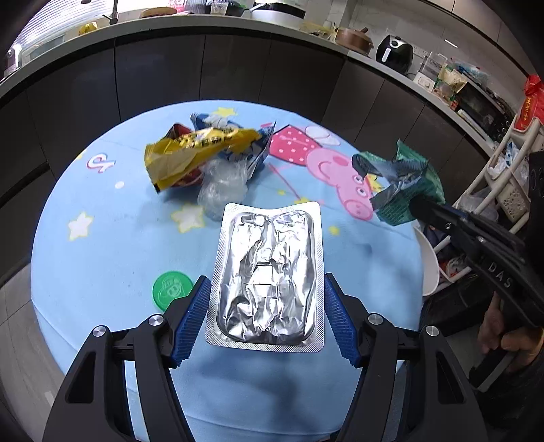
Operator: If a printer prints this photo starting from its top edge, which of the yellow wrapper at (194, 153) or the green round lid gets printed first?
Robot: the yellow wrapper
Operator: If each half of the frame held a separate inventory, which half's inventory, right or left, would be missing the green round lid?
Robot: right
Operator: Suppose the green round lid and the blue wrapper at (263, 144) traded spots. Would the green round lid then be farther from the camera than the blue wrapper at (263, 144)?
Robot: yes
Operator: If the flat silver foil pack were nudged slightly to the left in the image, would the gap between it and the green round lid in the photo shrink?
Robot: yes
Operator: If the screen darkens row by row starting at the bottom, which of the yellow wrapper at (194, 153) or the flat silver foil pack goes dark first?
Robot: the flat silver foil pack
